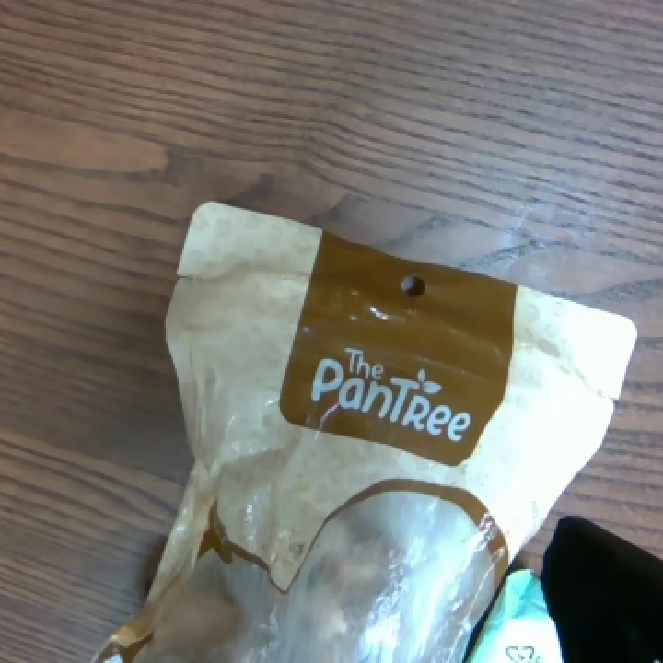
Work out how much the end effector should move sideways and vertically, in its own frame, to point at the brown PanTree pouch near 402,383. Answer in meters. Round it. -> right by 0.05 meters / down by 0.02 meters
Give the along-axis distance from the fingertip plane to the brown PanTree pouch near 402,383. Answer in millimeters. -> ~86 millimeters
